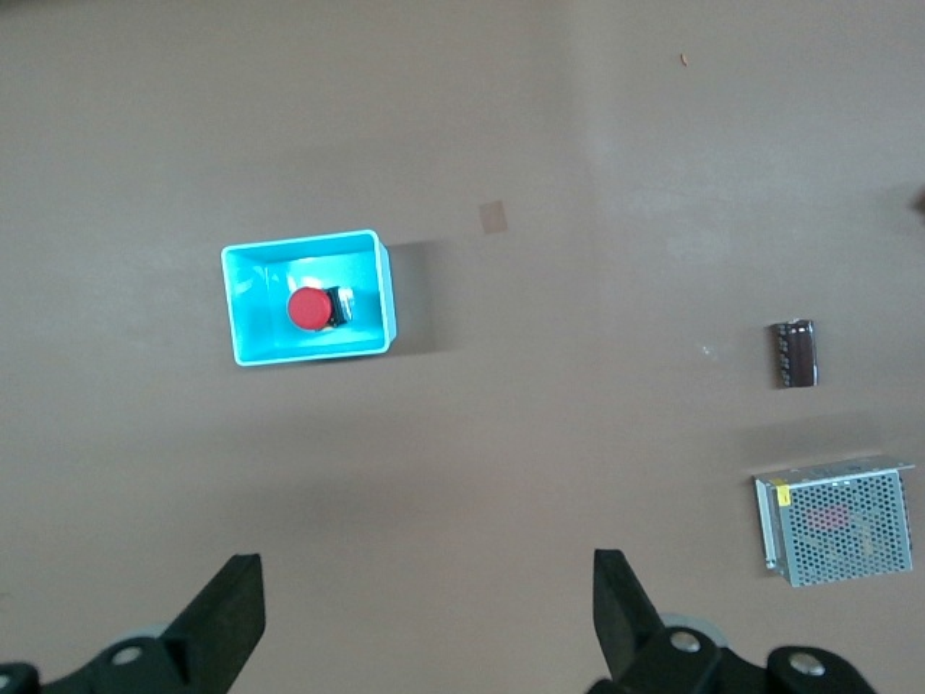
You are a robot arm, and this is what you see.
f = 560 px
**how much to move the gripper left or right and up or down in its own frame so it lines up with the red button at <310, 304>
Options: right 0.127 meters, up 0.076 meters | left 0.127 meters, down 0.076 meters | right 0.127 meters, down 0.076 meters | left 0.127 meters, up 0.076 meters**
left 0.127 meters, up 0.076 meters

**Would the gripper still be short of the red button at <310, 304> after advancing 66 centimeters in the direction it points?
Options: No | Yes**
No

